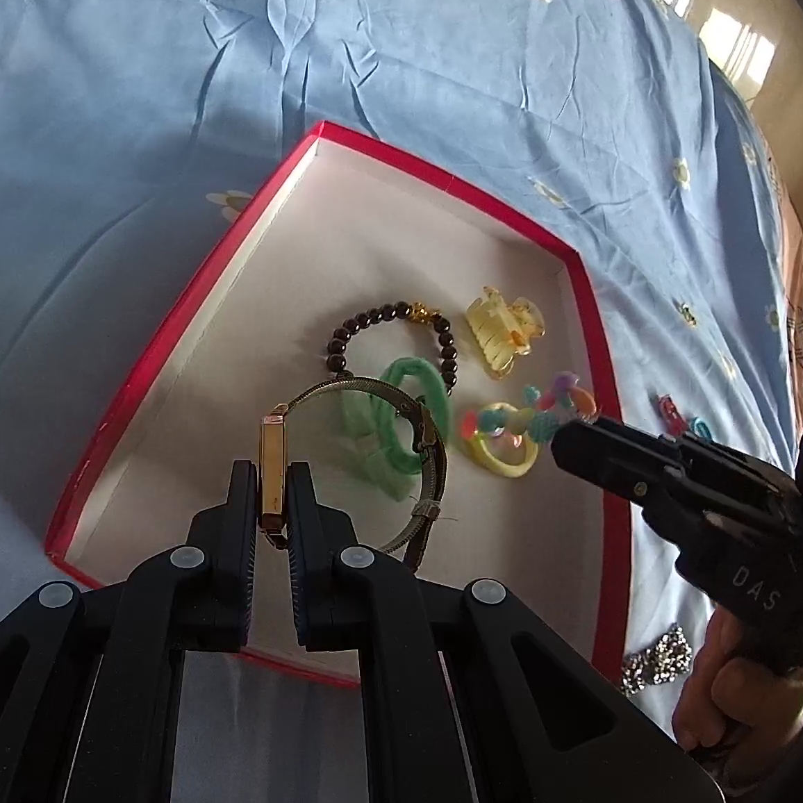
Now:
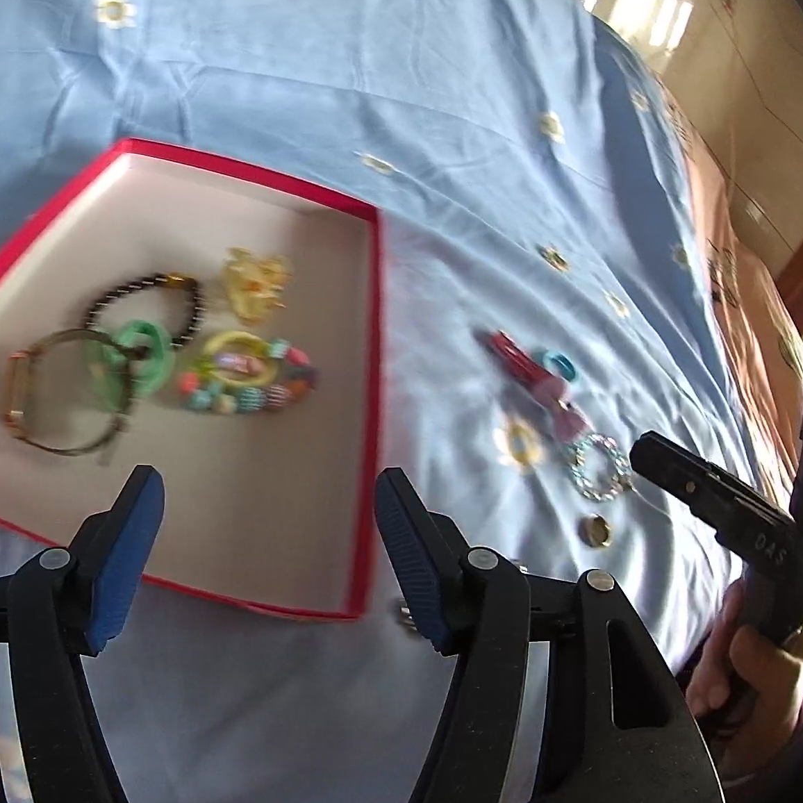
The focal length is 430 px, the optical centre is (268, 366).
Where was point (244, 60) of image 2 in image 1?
[417, 54]
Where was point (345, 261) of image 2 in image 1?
[553, 307]
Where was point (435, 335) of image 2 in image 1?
[627, 398]
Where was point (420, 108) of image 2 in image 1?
[577, 137]
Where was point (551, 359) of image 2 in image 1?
[697, 426]
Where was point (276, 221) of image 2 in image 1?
[484, 248]
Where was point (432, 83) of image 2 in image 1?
[587, 112]
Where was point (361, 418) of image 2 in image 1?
[596, 492]
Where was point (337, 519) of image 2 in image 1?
[578, 597]
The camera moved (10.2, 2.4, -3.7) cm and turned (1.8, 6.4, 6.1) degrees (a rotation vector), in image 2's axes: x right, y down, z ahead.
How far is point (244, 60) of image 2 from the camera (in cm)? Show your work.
In image 1: (417, 54)
Lens distortion: too large to triangulate
Estimated depth ≈ 37.6 cm
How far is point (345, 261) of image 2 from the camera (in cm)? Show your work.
In image 1: (553, 307)
Lens distortion: too large to triangulate
Estimated depth ≈ 29.3 cm
